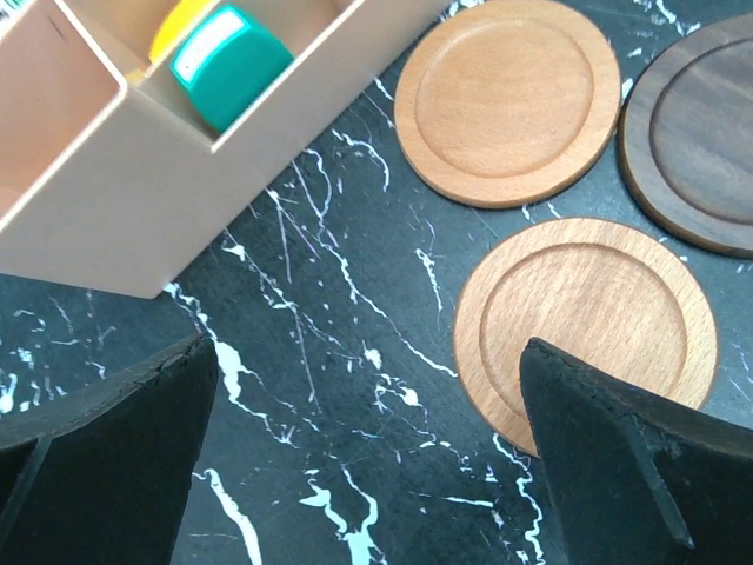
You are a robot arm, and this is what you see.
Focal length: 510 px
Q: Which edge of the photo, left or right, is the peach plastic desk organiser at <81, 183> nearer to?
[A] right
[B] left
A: [B] left
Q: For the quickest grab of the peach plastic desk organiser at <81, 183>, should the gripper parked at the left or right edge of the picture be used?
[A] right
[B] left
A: [B] left
